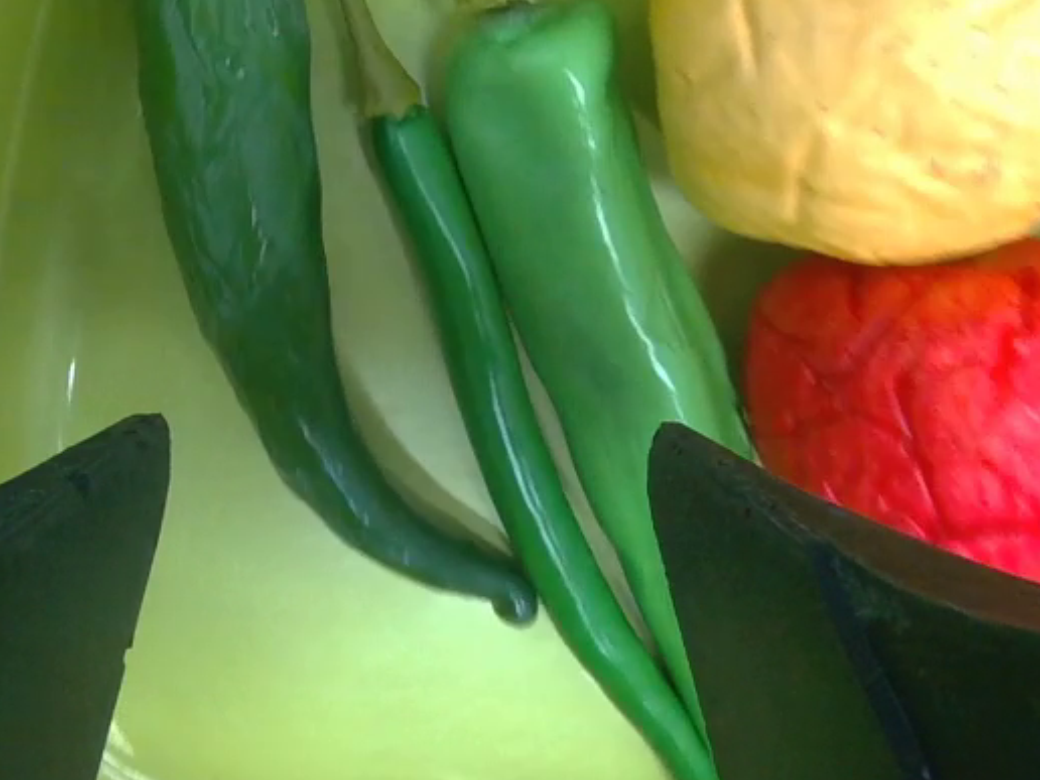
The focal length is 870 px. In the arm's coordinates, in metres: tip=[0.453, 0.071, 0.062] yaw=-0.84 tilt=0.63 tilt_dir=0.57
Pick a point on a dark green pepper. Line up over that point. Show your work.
Dark green pepper: pixel (244, 232)
Going straight down, the gripper lands at: (387, 379)
Offset right in the picture ≈ -0.026 m
Offset up in the picture ≈ 0.035 m
Picture right, in the arm's axes = (cos(yaw), sin(yaw)) = (cos(-0.84), sin(-0.84)) = (0.667, -0.745)
Picture up, in the arm's axes = (-sin(yaw), cos(yaw)) = (0.745, 0.667)
Move = offset right · picture right + offset up · picture up = -0.026 · (0.667, -0.745) + 0.035 · (0.745, 0.667) = (0.009, 0.043) m
New position = tip + move = (0.453, 0.071) + (0.009, 0.043) = (0.462, 0.114) m
Distance to move = √(0.009² + 0.043²) = 0.044 m
Already lined up (within 0.02 m)? 0.044 ≥ 0.02, so no
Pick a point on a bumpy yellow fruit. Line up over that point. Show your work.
Bumpy yellow fruit: pixel (930, 29)
Going straight down, the gripper lands at: (387, 379)
Offset right in the picture ≈ 0.065 m
Offset up in the picture ≈ 0.065 m
Picture right, in the arm's axes = (cos(yaw), sin(yaw)) = (cos(-0.84), sin(-0.84)) = (0.667, -0.745)
Picture up, in the arm's axes = (-sin(yaw), cos(yaw)) = (0.745, 0.667)
Move = offset right · picture right + offset up · picture up = 0.065 · (0.667, -0.745) + 0.065 · (0.745, 0.667) = (0.092, -0.005) m
New position = tip + move = (0.453, 0.071) + (0.092, -0.005) = (0.545, 0.066) m
Distance to move = √(0.092² + (-0.005)²) = 0.092 m
Already lined up (within 0.02 m)? 0.092 ≥ 0.02, so no
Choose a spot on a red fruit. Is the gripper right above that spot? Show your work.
Red fruit: pixel (950, 402)
Going straight down, the gripper lands at: (387, 379)
Offset right in the picture ≈ 0.084 m
Offset up in the picture ≈ 0.011 m (as if seen from straight overhead; perspective puts the point's pixel below the landing spot)
Picture right, in the arm's axes = (cos(yaw), sin(yaw)) = (cos(-0.84), sin(-0.84)) = (0.667, -0.745)
Picture up, in the arm's axes = (-sin(yaw), cos(yaw)) = (0.745, 0.667)
Move = offset right · picture right + offset up · picture up = 0.084 · (0.667, -0.745) + 0.011 · (0.745, 0.667) = (0.064, -0.055) m
New position = tip + move = (0.453, 0.071) + (0.064, -0.055) = (0.517, 0.016) m
Distance to move = √(0.064² + (-0.055)²) = 0.084 m
Lined up (within 0.02 m)? 0.084 ≥ 0.02, so no
